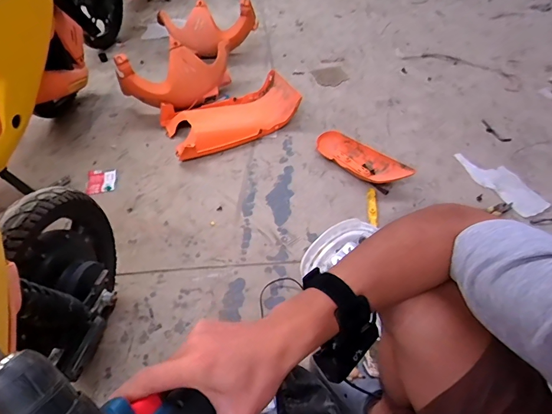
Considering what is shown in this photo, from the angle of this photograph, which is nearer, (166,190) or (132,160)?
(166,190)

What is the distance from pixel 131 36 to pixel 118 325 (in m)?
1.666

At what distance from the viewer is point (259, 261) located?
96.4cm

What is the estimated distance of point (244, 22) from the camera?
1.688 metres

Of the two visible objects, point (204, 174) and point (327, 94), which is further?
point (327, 94)

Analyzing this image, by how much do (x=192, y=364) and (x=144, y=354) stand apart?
59.9cm

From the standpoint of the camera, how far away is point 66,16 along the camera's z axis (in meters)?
1.213

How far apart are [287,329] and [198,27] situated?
1666mm

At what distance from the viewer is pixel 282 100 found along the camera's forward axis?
1.386 metres

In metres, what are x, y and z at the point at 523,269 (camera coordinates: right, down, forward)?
(0.194, 0.049, 0.290)

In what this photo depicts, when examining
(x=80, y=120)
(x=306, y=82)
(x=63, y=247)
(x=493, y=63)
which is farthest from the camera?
(x=493, y=63)

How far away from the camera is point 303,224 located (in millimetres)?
1056

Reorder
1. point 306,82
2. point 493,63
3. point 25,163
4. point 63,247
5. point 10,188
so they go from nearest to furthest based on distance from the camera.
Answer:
1. point 63,247
2. point 10,188
3. point 25,163
4. point 306,82
5. point 493,63

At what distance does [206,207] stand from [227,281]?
0.268 m

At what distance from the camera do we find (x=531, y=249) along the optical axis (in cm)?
29.8

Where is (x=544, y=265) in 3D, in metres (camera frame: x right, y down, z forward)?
(0.205, 0.044, 0.284)

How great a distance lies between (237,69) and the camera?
186.1cm

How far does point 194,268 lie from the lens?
958 millimetres

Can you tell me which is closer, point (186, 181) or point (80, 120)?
point (186, 181)

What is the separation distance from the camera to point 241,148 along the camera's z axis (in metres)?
1.283

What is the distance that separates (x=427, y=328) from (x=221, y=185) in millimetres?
885

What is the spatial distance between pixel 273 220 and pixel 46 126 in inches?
38.43

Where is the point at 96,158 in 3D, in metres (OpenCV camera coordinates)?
(-0.618, -0.165, 1.276)
